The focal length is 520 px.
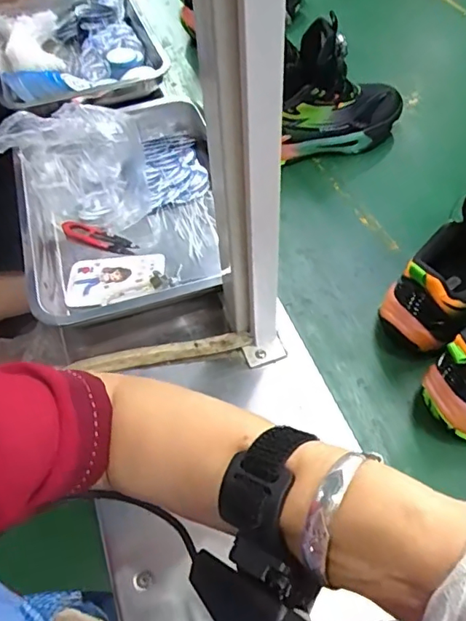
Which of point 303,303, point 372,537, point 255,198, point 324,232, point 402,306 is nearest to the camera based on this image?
point 372,537

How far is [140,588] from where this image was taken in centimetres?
41.7

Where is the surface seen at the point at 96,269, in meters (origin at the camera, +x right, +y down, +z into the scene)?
(-0.159, -0.048, 0.609)

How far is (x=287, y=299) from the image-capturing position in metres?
0.617

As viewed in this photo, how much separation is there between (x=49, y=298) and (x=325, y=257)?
333mm

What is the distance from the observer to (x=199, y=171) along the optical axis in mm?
703

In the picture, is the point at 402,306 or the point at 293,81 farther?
the point at 293,81

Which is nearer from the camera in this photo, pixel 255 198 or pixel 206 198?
pixel 255 198

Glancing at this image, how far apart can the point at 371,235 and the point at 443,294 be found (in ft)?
0.725

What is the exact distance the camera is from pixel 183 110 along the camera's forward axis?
0.736m

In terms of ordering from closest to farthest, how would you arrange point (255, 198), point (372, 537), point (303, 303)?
1. point (372, 537)
2. point (255, 198)
3. point (303, 303)

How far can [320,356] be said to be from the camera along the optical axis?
1.879 ft

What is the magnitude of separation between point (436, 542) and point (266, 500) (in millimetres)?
72

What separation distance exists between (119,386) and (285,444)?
11.5cm

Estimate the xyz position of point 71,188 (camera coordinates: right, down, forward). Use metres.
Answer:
(-0.206, -0.156, 0.667)

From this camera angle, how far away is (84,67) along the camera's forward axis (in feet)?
2.858

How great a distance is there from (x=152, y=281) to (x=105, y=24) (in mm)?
596

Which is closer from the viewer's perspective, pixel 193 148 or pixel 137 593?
pixel 137 593

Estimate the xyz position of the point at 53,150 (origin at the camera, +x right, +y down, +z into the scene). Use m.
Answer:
(-0.226, -0.201, 0.658)

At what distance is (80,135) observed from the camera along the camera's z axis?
620 millimetres

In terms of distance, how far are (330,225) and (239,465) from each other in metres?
0.509

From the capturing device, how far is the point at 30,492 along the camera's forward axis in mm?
262

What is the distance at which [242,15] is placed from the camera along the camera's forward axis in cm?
29.8
